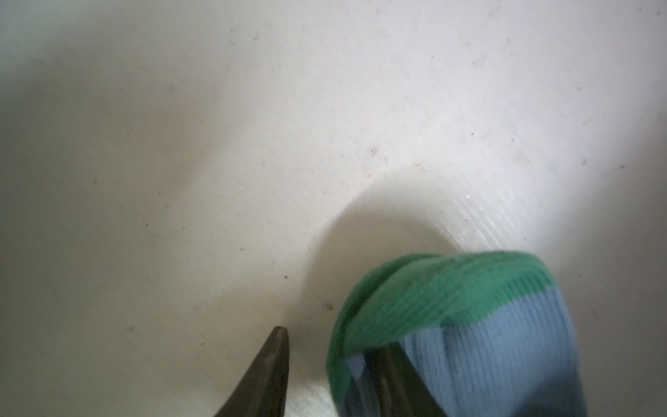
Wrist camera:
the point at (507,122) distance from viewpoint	9.6 cm
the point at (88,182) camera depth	9.2 cm
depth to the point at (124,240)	9.4 cm
